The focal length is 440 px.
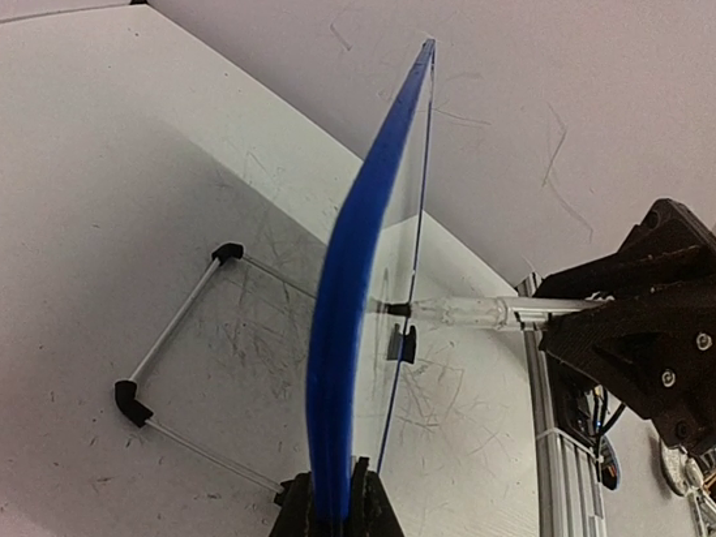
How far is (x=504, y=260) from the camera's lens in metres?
0.659

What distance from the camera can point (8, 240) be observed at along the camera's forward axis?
0.203 m

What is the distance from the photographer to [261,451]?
23.3 centimetres

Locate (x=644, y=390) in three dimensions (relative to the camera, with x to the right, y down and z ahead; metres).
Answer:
(0.109, 0.046, 0.141)

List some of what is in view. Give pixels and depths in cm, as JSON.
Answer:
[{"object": "marker", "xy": [471, 310], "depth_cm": 11.9}, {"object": "whiteboard", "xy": [354, 283], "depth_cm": 5.2}, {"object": "desk", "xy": [90, 192], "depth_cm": 26.7}]

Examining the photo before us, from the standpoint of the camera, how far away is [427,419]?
336mm

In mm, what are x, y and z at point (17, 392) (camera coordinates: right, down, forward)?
(-162, 61, 163)

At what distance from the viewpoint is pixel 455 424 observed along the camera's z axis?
0.354 m

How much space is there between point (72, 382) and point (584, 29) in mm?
640

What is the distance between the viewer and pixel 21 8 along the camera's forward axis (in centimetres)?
34.1

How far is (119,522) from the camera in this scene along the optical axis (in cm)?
15.9

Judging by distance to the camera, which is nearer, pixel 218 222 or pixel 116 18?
pixel 218 222

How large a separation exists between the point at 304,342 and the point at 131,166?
0.191 meters

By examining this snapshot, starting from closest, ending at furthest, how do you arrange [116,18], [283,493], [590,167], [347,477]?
1. [347,477]
2. [283,493]
3. [116,18]
4. [590,167]

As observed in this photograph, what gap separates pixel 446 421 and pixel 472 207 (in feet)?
1.192

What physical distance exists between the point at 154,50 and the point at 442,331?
45.8 centimetres

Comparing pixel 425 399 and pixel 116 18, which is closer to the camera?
pixel 425 399

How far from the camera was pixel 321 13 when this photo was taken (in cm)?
52.9
